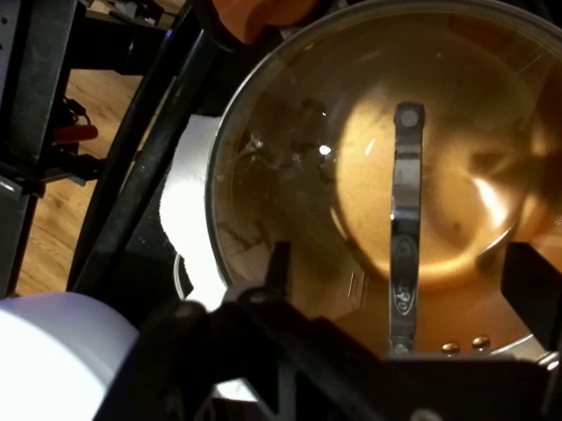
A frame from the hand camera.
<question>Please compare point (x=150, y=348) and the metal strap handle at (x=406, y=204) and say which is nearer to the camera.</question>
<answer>point (x=150, y=348)</answer>
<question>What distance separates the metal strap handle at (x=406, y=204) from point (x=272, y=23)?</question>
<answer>4.1 inches</answer>
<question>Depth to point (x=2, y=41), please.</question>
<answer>17.9 inches</answer>
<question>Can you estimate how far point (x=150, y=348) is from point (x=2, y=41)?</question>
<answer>18.7 inches</answer>
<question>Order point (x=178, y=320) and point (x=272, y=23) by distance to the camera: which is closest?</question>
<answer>point (x=178, y=320)</answer>
